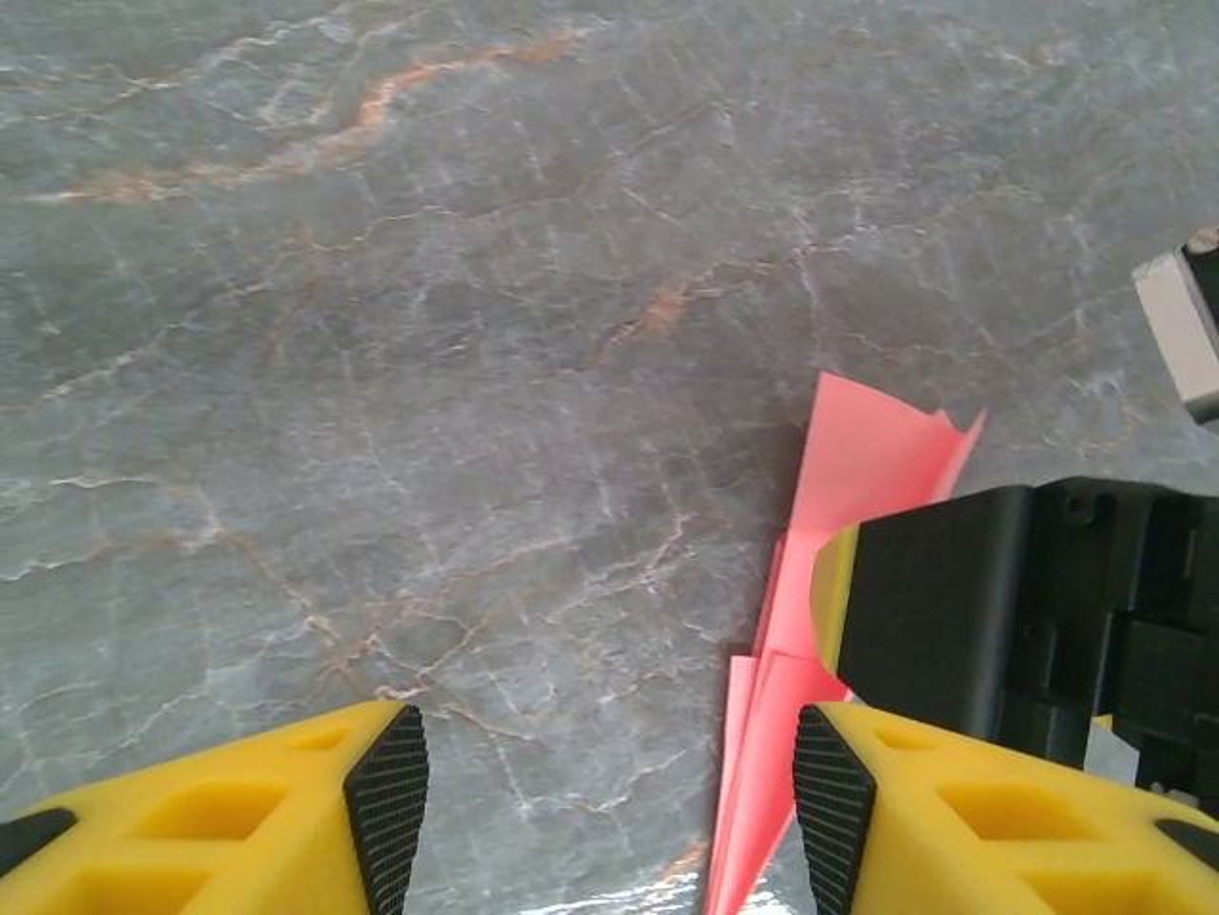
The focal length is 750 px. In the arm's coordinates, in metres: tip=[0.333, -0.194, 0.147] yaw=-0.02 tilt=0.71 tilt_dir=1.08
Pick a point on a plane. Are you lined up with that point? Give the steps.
Plane: at (861, 475)
Going straight down, the gripper lands at: (450, 651)
Error right in the picture ≈ 0.146 m
Error up in the picture ≈ 0.056 m
Picture right, in the arm's axes = (cos(yaw), sin(yaw)) = (cos(-0.02), sin(-0.02)) = (1.000, -0.020)
Picture up, in the arm's axes = (-sin(yaw), cos(yaw)) = (0.020, 1.000)
Move = error right * picture right + error up * picture up = 0.146 * (1.000, -0.020) + 0.056 * (0.020, 1.000) = (0.147, 0.053) m
Goal = tip + move = (0.333, -0.194) + (0.147, 0.053) = (0.480, -0.141) m
Distance to move = sqrt(0.147^2 + 0.053^2) = 0.156 m
Lined up (within 0.02 m)? 0.156 >= 0.02, so no
